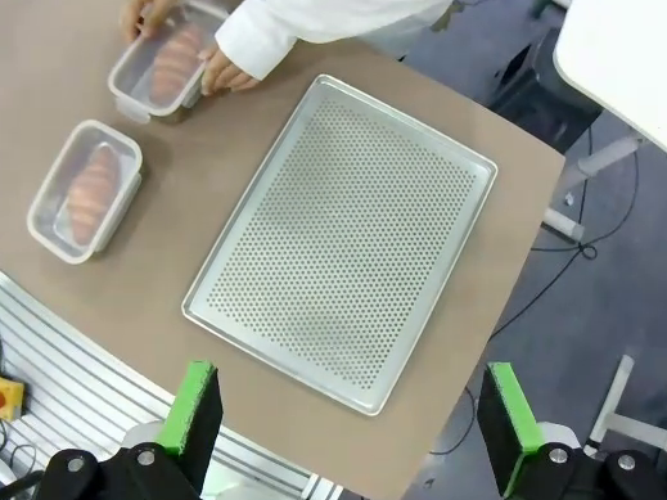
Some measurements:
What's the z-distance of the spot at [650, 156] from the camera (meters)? About 1.64 meters.
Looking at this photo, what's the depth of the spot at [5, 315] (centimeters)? 75 centimeters from the camera.
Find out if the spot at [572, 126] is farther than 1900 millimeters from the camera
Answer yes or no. no
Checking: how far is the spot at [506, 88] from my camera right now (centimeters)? Somewhere near 134 centimeters.
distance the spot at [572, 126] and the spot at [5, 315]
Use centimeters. I'd say 157 centimeters.
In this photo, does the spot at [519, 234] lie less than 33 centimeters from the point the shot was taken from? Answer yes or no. no
